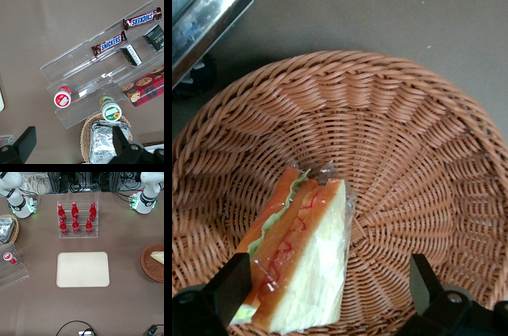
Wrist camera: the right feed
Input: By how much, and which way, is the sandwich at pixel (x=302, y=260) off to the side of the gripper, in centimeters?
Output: The off-center distance of the sandwich at pixel (x=302, y=260) from the gripper centerline is 1.7 cm left.
